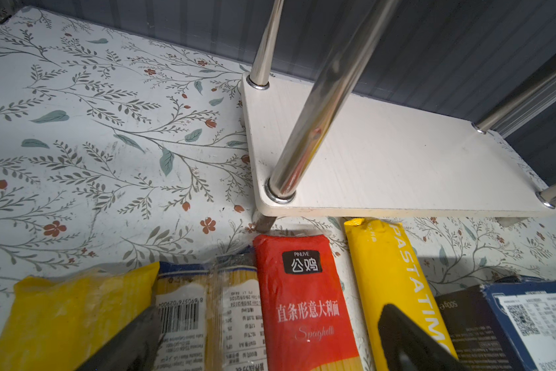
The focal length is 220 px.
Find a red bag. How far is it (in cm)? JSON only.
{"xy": [310, 340], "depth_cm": 17.6}
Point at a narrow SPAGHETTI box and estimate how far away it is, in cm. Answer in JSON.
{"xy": [515, 323], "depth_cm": 18.9}
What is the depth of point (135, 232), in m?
0.211
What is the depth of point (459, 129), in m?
0.416
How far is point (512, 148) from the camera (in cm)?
63.0
